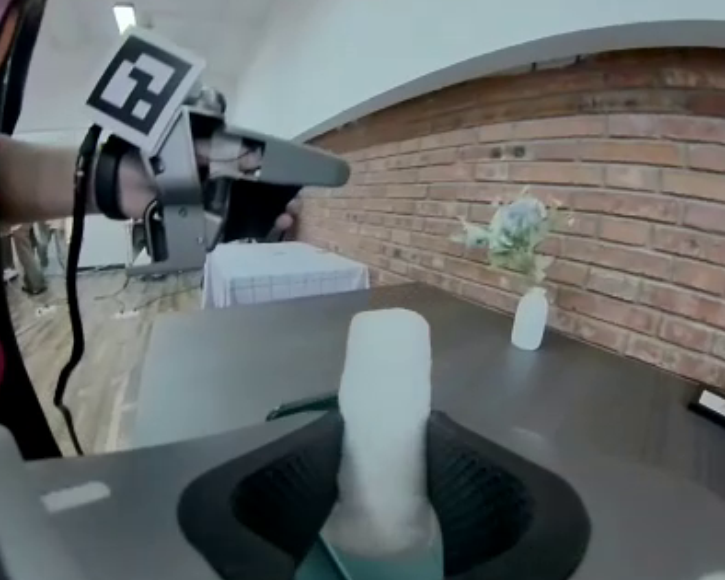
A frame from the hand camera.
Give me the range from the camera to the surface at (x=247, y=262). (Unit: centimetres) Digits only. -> 115.4
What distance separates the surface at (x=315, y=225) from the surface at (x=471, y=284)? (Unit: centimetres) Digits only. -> 115.6
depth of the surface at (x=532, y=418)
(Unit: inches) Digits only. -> 12.6
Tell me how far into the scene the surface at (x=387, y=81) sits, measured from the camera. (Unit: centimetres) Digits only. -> 80.4
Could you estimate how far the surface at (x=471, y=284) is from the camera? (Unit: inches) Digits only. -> 31.1
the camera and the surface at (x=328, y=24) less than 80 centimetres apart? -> No.
